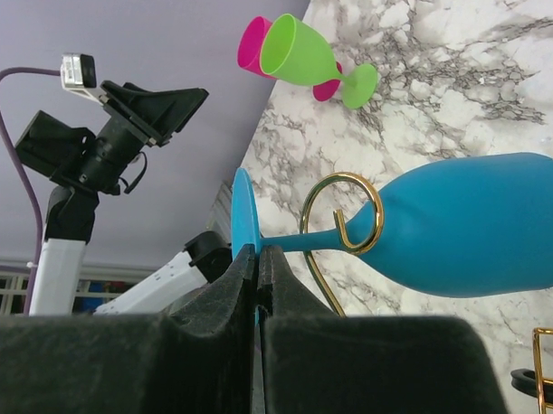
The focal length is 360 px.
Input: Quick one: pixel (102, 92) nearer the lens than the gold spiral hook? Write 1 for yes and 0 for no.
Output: 0
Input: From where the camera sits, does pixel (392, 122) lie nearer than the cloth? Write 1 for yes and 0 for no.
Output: I can't see the cloth here.
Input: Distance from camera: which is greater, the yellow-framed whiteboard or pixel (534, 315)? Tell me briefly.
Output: I don't see the yellow-framed whiteboard anywhere in the frame.
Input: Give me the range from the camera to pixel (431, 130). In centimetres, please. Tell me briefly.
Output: The camera sees pixel (431, 130) at a depth of 45.6 cm.
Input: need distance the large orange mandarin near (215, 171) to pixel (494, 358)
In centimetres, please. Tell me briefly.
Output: I can't see the large orange mandarin here.
